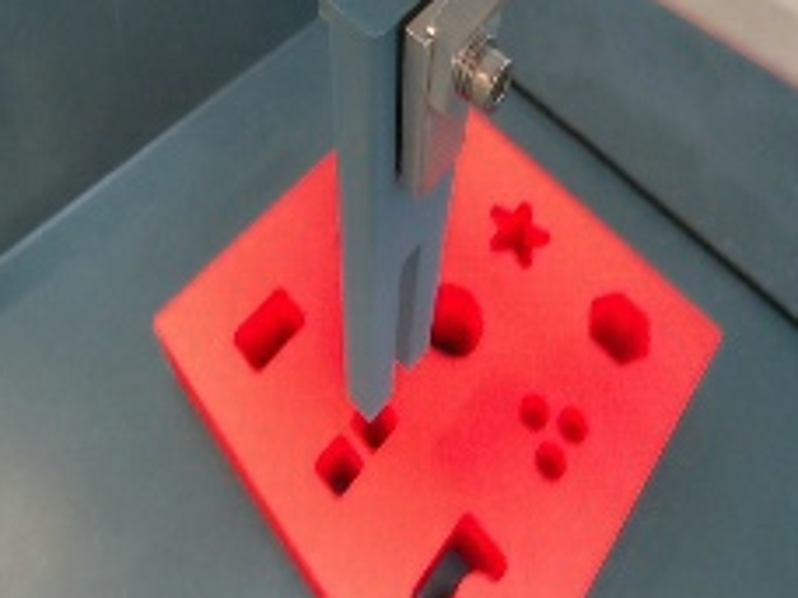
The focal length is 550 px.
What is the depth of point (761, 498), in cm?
31.0
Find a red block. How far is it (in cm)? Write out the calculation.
Position in the image: (460, 533)
Opposite edges: (294, 553), (613, 234)
Span in the image = √((613 − 294)² + (553 − 234)²) = 451 px
True span ≈ 22.7 cm
Distance from the camera = focal length × true span ÷ span in the image = 550 × 22.7 ÷ 451 = 27.7 cm
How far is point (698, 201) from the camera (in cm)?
38.5
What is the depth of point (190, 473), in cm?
31.1
